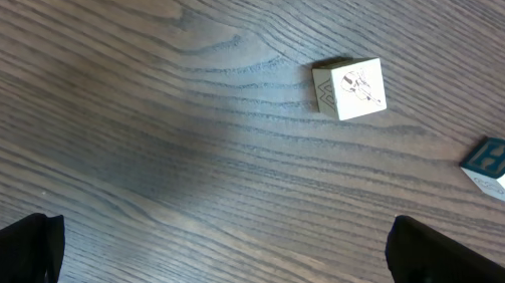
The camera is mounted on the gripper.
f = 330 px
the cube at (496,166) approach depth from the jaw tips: 11 cm
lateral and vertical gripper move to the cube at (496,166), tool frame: Right: 19 cm and down: 5 cm
